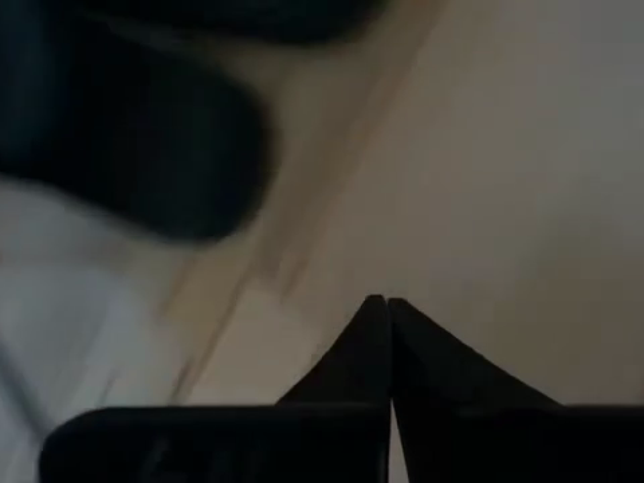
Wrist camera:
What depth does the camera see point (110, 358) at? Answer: That's 21.9 cm.
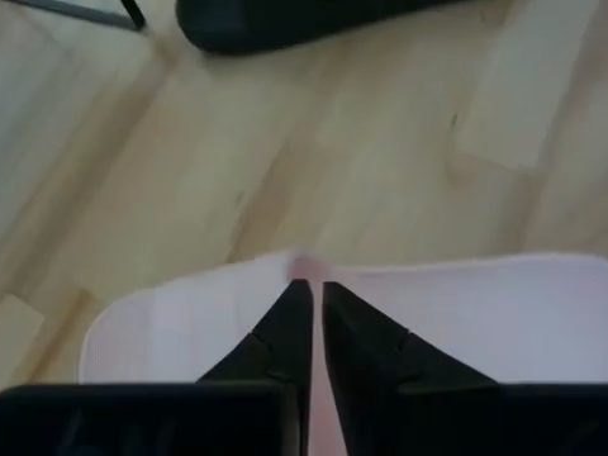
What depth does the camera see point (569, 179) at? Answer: That's 21.6 cm.
